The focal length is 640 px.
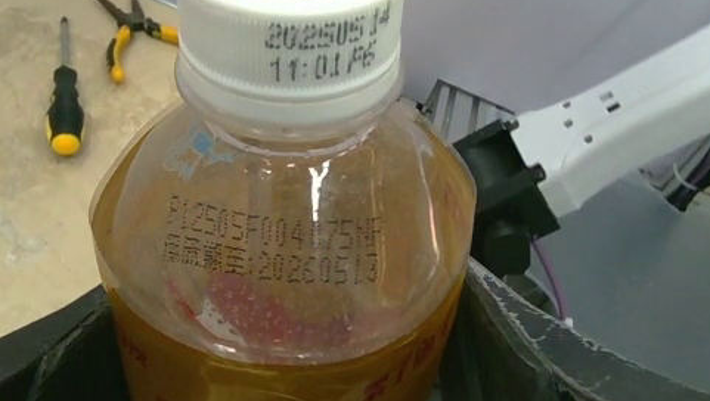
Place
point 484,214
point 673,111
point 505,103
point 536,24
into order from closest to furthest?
point 673,111, point 484,214, point 536,24, point 505,103

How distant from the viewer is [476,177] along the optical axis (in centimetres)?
43.4

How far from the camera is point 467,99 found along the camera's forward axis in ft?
2.466

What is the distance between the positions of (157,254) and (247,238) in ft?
0.048

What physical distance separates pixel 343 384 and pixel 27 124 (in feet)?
1.675

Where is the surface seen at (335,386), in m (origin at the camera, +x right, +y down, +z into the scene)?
(-0.003, 0.028, 0.096)

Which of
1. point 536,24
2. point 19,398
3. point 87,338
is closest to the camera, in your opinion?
point 19,398

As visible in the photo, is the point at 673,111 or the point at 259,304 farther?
the point at 673,111

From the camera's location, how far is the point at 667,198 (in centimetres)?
73.2

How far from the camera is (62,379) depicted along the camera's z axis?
0.086 meters

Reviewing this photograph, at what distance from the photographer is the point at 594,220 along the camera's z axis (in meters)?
0.670

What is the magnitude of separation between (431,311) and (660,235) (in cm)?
66.6

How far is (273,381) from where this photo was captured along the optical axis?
0.301ft

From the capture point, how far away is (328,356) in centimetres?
9.2

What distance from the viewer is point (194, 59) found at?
0.078 meters

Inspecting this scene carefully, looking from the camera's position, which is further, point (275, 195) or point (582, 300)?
point (582, 300)

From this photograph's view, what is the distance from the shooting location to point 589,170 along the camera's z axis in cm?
40.9

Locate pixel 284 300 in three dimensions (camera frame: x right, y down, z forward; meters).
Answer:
(-0.010, 0.014, 0.089)

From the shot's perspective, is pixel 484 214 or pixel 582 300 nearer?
pixel 484 214

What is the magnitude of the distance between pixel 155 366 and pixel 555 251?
1.858 feet

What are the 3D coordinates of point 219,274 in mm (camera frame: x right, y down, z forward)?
(-19, 10, 89)

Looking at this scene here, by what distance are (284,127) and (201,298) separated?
0.028 meters
